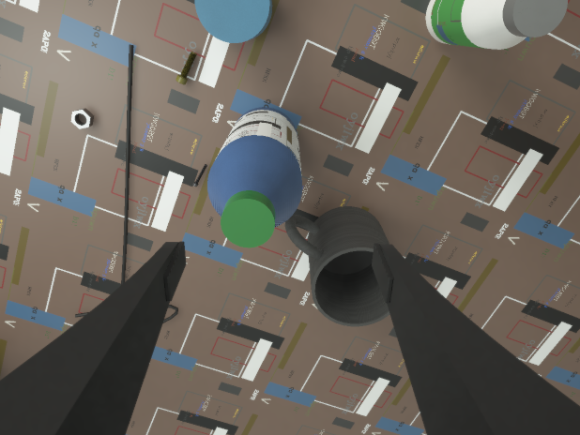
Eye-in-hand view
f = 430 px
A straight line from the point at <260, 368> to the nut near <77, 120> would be 341 mm long.
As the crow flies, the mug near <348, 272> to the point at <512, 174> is 192 mm.
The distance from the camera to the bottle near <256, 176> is 258 mm.
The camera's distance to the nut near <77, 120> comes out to 397 mm.
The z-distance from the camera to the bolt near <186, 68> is 377 mm.
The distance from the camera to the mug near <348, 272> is 464 mm.
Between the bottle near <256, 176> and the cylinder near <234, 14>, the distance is 137 mm.
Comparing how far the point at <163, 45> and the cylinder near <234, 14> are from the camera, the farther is the point at <163, 45>.
